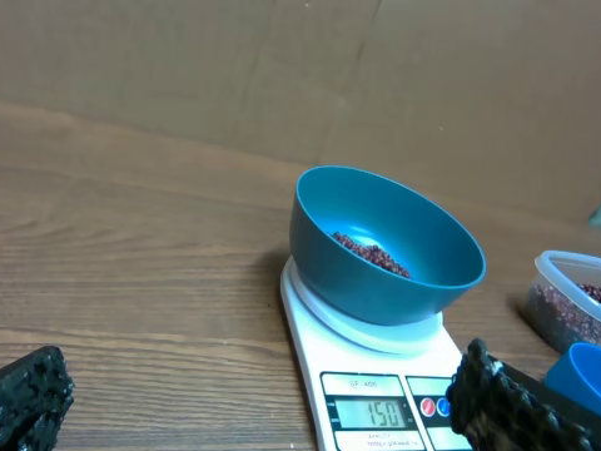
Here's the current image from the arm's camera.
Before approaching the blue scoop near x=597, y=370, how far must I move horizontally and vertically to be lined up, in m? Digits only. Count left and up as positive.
-0.315, -0.222
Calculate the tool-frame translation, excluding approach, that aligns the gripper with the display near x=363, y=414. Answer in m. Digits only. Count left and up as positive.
-0.065, -0.165
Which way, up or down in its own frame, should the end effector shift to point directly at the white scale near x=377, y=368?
down
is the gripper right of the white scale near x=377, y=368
no
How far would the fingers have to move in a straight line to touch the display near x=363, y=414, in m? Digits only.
0.215
